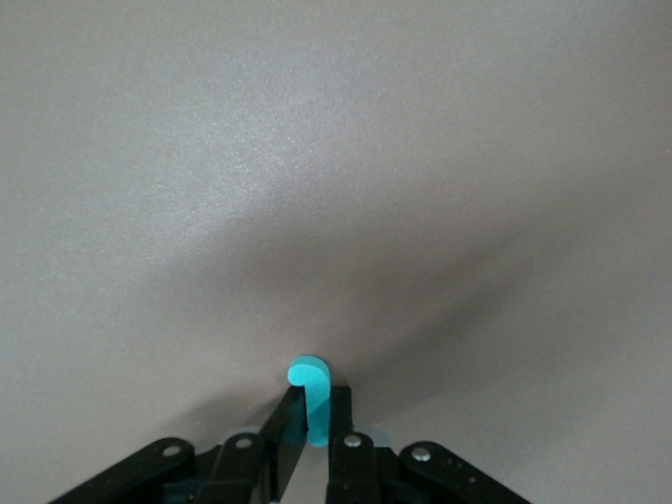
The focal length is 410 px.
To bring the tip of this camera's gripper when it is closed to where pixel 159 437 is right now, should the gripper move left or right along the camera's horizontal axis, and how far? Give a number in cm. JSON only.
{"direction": "left", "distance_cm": 5.8}

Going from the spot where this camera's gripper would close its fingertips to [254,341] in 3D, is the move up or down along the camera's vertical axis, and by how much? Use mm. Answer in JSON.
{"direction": "up", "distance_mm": 30}

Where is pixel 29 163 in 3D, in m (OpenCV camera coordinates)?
(-0.108, -0.033, 0.141)

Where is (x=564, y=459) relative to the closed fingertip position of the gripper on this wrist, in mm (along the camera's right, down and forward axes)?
(102, 20, 0)

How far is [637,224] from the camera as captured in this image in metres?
0.156

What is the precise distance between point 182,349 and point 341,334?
0.196 feet

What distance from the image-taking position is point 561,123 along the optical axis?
15.0cm

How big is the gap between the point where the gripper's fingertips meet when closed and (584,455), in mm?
112

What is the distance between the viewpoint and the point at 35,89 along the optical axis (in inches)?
5.44

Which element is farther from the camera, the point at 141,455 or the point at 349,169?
the point at 349,169

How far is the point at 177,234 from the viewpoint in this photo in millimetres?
146

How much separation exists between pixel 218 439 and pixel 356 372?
0.059 meters

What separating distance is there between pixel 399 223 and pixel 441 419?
7.9cm

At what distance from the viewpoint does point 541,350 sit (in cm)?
15.9

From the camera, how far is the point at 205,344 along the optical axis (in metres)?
0.151

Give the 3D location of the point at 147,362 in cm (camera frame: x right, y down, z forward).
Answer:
(-7.1, 3.9, 15.0)

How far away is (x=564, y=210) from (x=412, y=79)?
7.6cm

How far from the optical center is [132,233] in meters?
0.145

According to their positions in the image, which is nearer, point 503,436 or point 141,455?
point 141,455

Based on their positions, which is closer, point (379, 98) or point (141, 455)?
point (141, 455)

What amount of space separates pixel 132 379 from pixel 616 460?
196mm

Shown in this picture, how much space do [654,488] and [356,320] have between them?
0.144 m

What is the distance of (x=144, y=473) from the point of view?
0.102 meters

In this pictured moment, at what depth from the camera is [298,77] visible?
0.143 meters

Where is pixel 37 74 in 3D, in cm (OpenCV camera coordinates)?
(-10.3, -6.2, 13.8)
